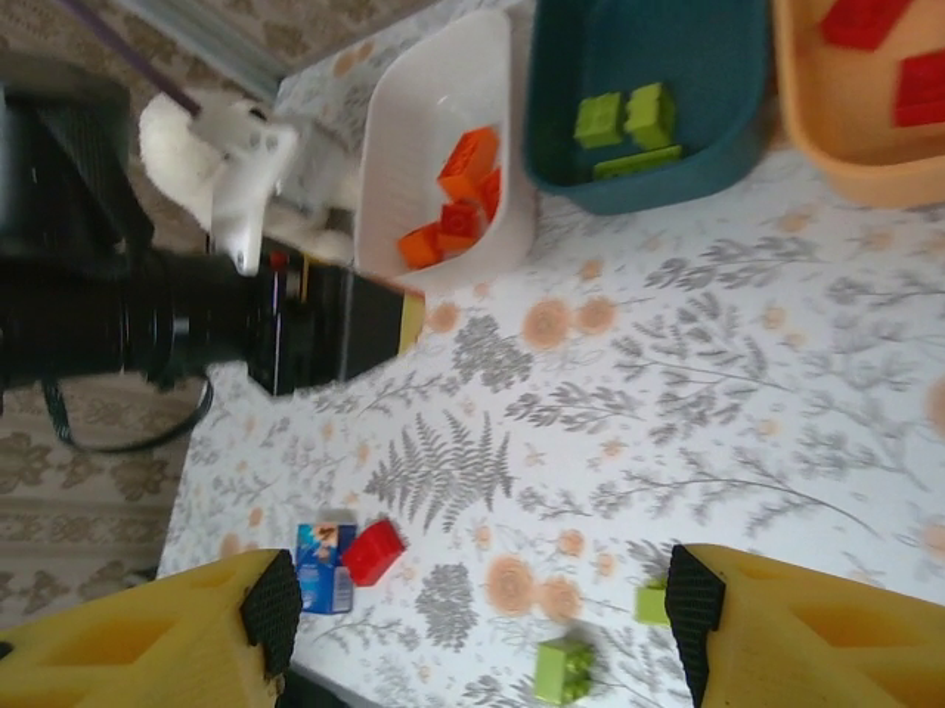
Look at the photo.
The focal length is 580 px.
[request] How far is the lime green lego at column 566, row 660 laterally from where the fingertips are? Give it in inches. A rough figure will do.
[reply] right: 2 in
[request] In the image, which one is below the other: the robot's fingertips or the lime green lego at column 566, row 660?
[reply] the lime green lego at column 566, row 660
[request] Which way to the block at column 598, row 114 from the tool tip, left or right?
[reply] right
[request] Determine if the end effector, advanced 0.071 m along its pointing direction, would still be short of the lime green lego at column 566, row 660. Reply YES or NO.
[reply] YES
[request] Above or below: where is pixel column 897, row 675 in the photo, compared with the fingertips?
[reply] below
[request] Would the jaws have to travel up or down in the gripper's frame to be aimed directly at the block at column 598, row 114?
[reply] up
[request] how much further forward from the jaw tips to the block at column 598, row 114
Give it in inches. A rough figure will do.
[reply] about 16 in
